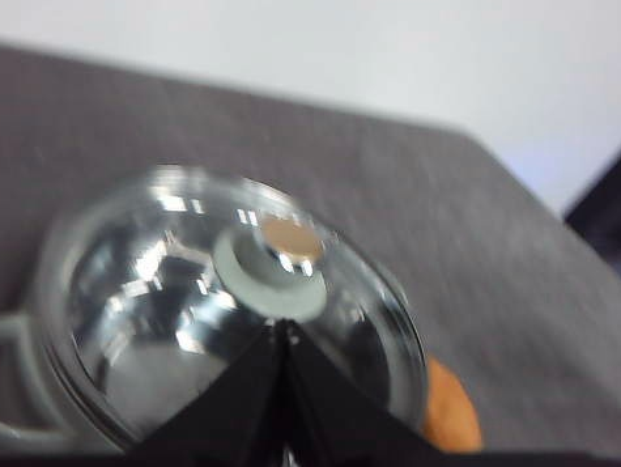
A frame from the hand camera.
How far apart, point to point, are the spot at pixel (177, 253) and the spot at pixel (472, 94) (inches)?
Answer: ~34.7 inches.
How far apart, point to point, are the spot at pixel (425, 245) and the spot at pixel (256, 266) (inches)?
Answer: ~19.3 inches.
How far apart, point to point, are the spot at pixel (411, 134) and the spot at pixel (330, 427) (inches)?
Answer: ~38.6 inches.
